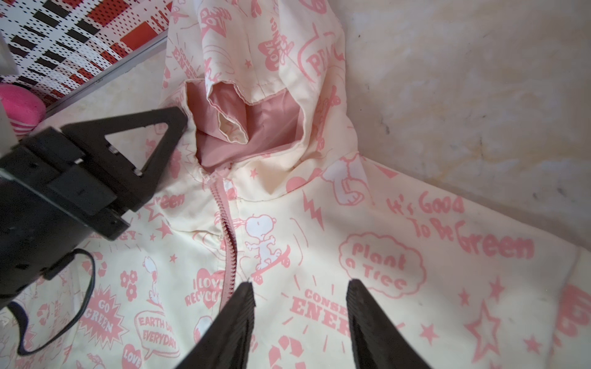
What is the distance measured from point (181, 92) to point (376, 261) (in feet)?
0.694

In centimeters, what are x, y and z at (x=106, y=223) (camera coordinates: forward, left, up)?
(14.3, 13.2, -2.7)

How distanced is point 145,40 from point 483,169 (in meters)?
0.494

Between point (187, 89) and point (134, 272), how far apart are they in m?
0.198

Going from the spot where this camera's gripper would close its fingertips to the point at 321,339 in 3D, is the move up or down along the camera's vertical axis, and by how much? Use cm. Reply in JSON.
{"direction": "down", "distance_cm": 4.9}

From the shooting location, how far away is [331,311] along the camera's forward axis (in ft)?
0.452

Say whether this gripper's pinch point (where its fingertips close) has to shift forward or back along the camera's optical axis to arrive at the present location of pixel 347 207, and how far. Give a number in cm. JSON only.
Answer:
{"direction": "forward", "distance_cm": 4.0}

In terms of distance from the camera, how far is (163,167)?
175 millimetres

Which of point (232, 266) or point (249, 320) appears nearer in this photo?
point (249, 320)

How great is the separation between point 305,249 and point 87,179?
0.483 feet

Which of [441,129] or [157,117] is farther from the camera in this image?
[157,117]

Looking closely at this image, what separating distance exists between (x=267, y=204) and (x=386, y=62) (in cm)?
13.8

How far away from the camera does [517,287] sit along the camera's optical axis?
0.104 meters

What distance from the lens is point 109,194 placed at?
14.0 centimetres

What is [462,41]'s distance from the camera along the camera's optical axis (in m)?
0.143

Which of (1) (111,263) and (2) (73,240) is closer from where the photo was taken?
(2) (73,240)

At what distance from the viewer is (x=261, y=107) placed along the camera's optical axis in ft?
0.596

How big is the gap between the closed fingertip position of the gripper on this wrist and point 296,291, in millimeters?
57

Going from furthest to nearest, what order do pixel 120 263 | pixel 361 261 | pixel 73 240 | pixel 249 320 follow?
1. pixel 120 263
2. pixel 73 240
3. pixel 361 261
4. pixel 249 320

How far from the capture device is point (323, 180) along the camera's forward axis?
14.3 cm

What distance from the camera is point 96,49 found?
1.208 feet

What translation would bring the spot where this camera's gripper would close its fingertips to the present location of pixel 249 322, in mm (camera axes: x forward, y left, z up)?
(-5, 21, -6)

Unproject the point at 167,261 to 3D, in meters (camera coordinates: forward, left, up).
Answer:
(0.210, 0.132, -0.075)

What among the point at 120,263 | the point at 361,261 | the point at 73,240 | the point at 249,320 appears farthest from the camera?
the point at 120,263

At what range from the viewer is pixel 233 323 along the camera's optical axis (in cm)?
7.0

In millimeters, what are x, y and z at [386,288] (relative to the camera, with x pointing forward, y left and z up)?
(118, -51, -57)

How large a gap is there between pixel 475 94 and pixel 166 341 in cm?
32.0
